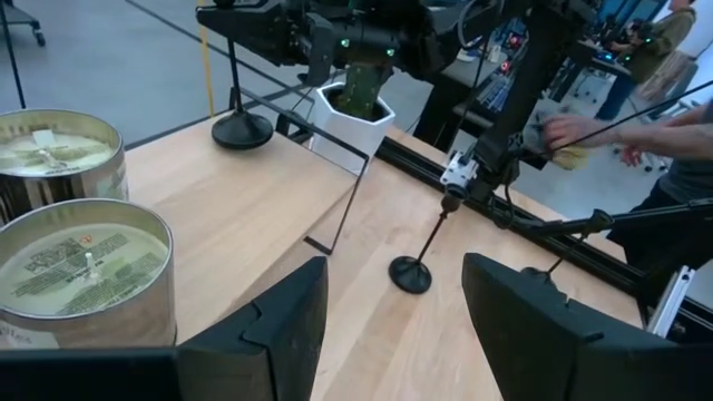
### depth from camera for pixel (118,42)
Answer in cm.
258 cm

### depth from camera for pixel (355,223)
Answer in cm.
61 cm

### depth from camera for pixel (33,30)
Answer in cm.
222 cm

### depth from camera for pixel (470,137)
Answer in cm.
105 cm

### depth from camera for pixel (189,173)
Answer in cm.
36 cm

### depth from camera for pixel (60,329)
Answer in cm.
15 cm

